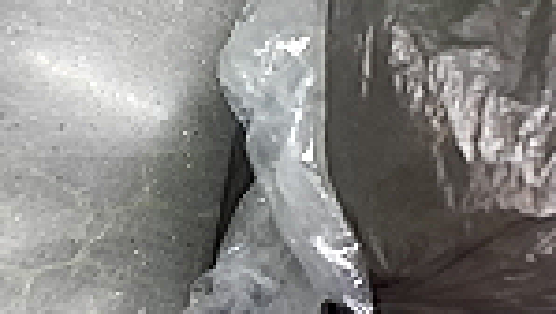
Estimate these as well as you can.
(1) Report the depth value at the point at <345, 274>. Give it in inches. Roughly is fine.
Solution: 5
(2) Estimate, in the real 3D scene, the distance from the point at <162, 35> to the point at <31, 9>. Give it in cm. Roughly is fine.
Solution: 8
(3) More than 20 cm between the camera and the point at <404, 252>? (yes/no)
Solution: no
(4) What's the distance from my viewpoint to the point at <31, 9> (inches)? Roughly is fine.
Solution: 8
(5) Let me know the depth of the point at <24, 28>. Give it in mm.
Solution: 209
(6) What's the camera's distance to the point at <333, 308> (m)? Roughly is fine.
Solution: 0.11
